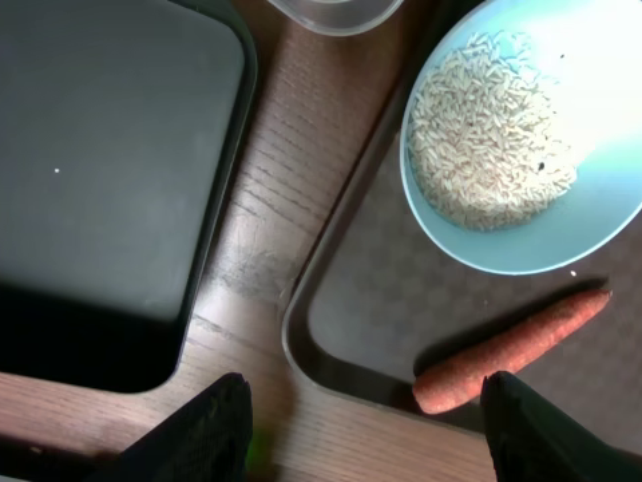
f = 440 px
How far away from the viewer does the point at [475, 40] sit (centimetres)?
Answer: Depth: 19.1 cm.
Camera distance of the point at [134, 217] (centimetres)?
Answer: 22.7 cm or so.
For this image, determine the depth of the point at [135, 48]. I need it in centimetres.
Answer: It's about 19.7 cm away.
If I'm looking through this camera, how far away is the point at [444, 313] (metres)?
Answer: It's 0.256 m away.
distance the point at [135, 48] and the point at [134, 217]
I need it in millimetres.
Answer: I'd say 79 mm.
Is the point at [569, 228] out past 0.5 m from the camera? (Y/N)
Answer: N
